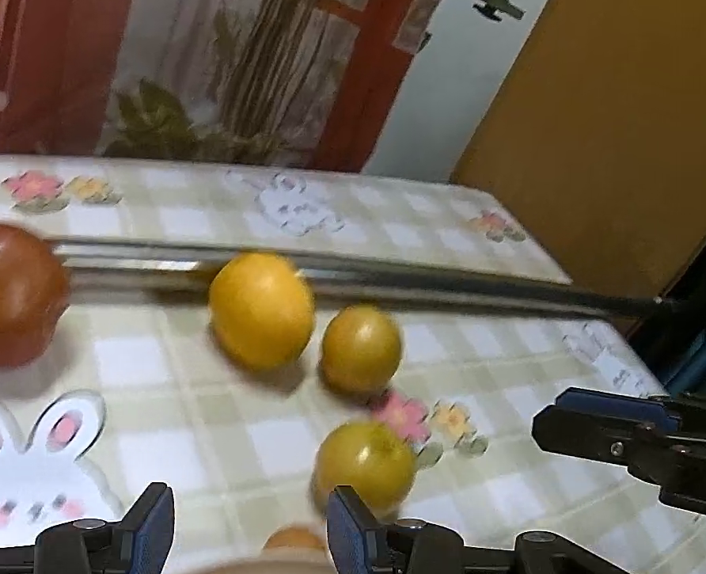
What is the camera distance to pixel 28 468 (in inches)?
8.14

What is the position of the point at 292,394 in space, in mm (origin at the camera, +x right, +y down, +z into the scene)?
(-31, 56, 306)

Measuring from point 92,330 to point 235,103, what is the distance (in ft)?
1.438

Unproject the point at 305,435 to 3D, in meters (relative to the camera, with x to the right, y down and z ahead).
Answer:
(-0.023, 0.074, 0.288)

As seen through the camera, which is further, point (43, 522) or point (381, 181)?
point (381, 181)

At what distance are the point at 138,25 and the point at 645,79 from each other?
53.7 cm

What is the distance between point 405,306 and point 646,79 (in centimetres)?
42.0

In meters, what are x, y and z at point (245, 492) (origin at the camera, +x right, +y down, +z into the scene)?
(-0.046, 0.090, 0.248)

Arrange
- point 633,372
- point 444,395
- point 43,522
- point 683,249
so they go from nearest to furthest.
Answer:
point 43,522, point 444,395, point 633,372, point 683,249

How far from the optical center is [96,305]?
0.956ft

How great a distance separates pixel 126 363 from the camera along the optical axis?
0.272 m

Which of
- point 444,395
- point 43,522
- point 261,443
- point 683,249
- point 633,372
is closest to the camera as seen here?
point 43,522

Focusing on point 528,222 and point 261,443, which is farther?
point 528,222

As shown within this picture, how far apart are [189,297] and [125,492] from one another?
0.433 ft

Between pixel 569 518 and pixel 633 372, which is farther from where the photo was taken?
pixel 633 372

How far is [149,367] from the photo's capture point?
0.276 metres

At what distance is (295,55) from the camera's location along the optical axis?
0.646 m

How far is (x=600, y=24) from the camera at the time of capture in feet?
1.888

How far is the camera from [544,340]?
470 millimetres

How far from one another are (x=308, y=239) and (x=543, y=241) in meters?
0.372

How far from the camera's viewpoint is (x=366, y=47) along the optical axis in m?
0.686

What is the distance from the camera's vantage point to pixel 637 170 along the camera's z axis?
2.033 feet

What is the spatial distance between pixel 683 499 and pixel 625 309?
44.3cm
